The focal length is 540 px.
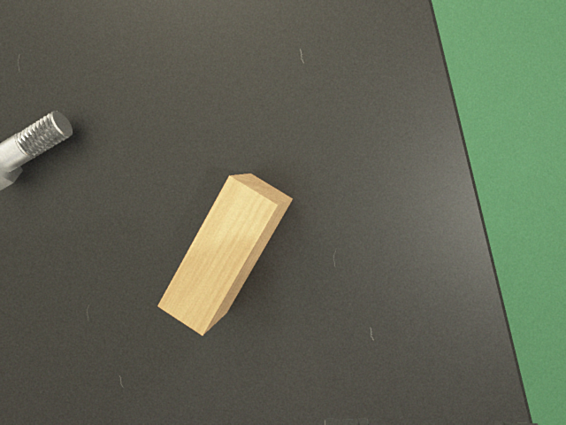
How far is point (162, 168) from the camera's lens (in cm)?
37.0

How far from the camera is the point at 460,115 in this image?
4.000 feet

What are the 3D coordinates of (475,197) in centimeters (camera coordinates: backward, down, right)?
(-33.2, -0.9, 11.8)

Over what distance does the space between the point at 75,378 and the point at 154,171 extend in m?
0.166

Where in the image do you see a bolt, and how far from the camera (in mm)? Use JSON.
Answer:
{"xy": [31, 144], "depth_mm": 361}

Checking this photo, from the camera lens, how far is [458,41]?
120.5 cm

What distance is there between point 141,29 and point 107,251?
6.11 inches

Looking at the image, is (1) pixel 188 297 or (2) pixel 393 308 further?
(2) pixel 393 308

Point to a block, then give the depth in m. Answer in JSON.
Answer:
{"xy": [224, 251], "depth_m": 0.315}

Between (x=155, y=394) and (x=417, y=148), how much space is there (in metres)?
0.250

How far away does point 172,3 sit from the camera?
357 millimetres

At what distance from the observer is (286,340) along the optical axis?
1.195 ft

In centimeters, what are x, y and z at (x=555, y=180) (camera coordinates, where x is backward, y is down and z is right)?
(-119.3, -7.1, 60.4)

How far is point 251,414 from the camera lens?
1.228 feet

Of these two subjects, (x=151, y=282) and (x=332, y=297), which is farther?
(x=151, y=282)

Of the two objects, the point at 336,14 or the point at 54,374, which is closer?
the point at 336,14

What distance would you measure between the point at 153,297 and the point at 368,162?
176 mm

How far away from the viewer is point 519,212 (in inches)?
47.82

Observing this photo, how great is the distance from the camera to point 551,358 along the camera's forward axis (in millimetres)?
1231
